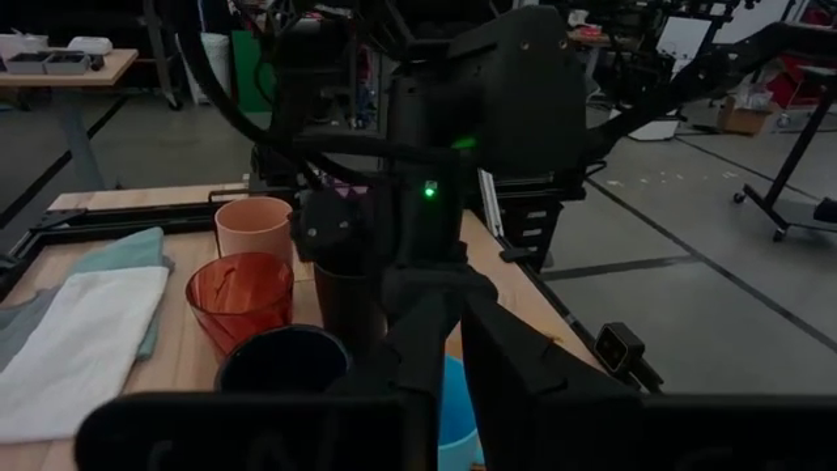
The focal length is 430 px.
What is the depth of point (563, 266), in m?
2.257
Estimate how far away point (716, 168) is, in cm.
375.1
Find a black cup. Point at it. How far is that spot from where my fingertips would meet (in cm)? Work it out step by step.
Where the fingertips would meet: at (460, 313), depth ≈ 11.0 cm
Black cup: at (292, 360), depth ≈ 36.9 cm
Forward = object depth − fingertip depth = 36.9 − 11.0 = 25.9 cm
Right of the fingertips ≈ -12.3 cm
Down from the fingertips ≈ 8.7 cm
Straight-line distance = √(forward² + right² + down²) = √(25.9² + (-12.3)² + 8.7²) = 30.0 cm
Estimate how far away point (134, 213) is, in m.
0.715
